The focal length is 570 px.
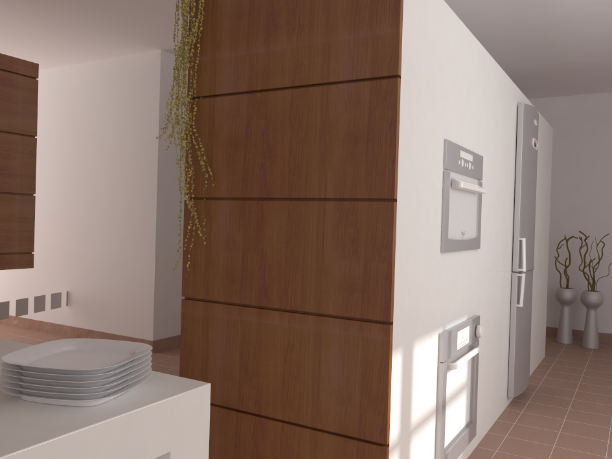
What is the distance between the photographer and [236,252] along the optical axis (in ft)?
7.14

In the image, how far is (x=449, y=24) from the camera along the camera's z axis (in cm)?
231

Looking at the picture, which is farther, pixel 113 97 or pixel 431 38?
pixel 113 97

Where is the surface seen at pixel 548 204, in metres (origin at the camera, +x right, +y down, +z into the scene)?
(2.10, -0.22, 4.96)

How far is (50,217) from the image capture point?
542cm

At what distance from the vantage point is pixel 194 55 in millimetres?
2283

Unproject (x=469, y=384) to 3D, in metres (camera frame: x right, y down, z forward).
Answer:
(0.78, 0.74, 2.74)

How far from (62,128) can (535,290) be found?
172 inches

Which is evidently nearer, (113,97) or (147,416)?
(147,416)

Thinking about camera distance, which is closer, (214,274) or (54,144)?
(214,274)

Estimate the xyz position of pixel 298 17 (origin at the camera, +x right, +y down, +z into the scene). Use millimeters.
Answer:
(-25, -756, 2040)

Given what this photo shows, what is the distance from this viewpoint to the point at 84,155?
5174 mm

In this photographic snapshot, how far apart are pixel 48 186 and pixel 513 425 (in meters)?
4.48

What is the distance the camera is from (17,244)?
129 inches

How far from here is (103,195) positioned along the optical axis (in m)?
5.04

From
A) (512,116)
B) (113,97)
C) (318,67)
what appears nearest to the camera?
(318,67)

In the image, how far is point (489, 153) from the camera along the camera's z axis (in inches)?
118

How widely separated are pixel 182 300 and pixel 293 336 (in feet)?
1.74

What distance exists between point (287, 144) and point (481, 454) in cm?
186

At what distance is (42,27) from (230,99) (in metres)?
2.82

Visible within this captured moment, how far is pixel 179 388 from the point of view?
1.09 meters

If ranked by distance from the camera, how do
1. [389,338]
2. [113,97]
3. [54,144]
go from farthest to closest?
1. [54,144]
2. [113,97]
3. [389,338]

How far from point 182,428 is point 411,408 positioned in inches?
47.2
